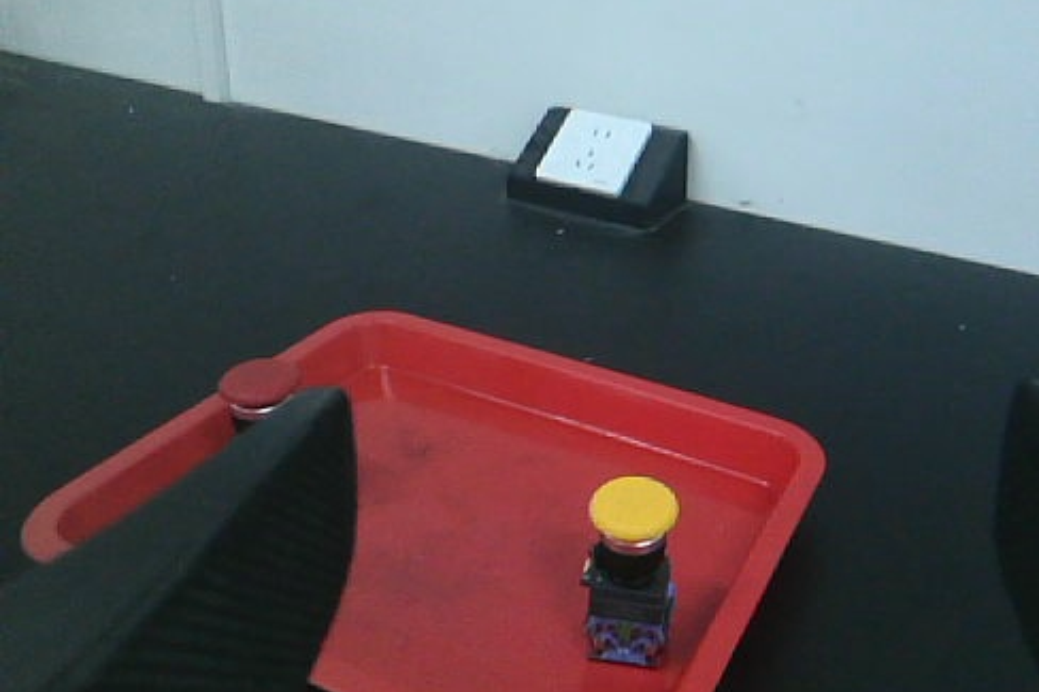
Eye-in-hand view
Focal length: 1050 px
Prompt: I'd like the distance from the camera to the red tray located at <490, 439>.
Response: 62.4 centimeters.

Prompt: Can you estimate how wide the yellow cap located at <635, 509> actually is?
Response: 3.8 centimeters.

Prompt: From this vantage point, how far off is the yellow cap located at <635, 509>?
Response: 45.3 centimeters.

